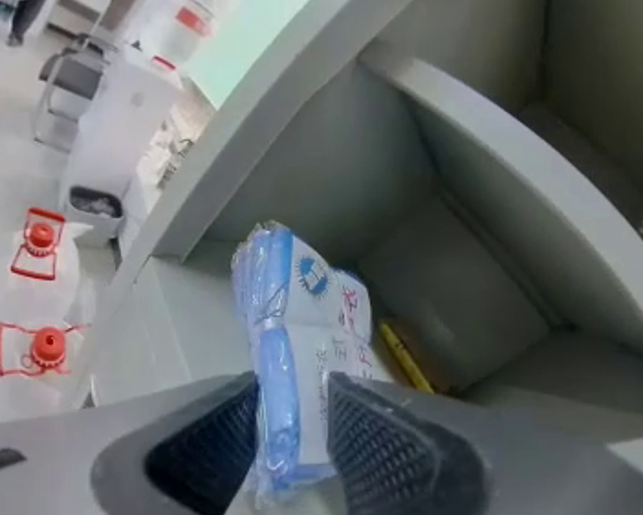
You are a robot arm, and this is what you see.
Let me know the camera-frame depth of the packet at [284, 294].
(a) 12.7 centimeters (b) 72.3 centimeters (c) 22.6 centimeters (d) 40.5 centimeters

(a) 12.7 centimeters

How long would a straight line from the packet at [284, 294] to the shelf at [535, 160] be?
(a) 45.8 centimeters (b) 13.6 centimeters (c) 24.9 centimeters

(b) 13.6 centimeters

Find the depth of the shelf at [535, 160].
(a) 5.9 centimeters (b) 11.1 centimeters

(b) 11.1 centimeters

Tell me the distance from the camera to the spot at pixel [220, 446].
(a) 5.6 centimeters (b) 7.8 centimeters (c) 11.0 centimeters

(b) 7.8 centimeters

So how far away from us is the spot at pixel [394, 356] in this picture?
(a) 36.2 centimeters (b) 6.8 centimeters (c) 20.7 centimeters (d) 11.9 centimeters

(a) 36.2 centimeters

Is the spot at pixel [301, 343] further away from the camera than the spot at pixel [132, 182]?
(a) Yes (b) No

(b) No

